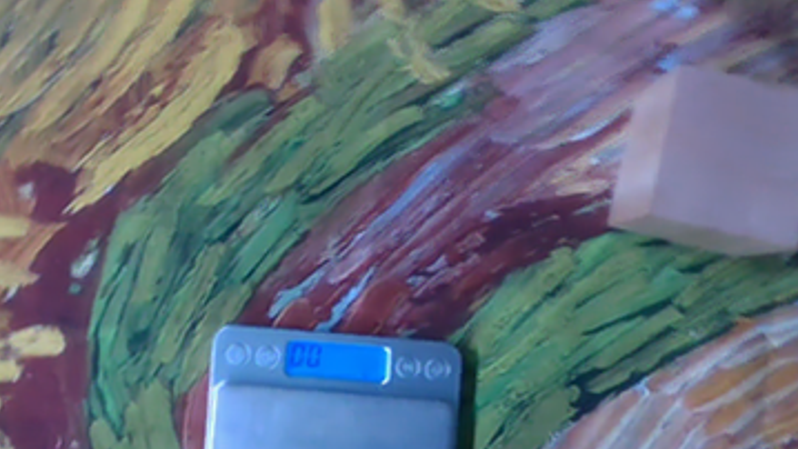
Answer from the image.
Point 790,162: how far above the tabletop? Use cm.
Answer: 5.9 cm.
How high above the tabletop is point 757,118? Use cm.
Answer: 5.9 cm.
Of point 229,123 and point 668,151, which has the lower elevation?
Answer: Point 229,123.
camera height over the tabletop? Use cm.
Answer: 43.3 cm.
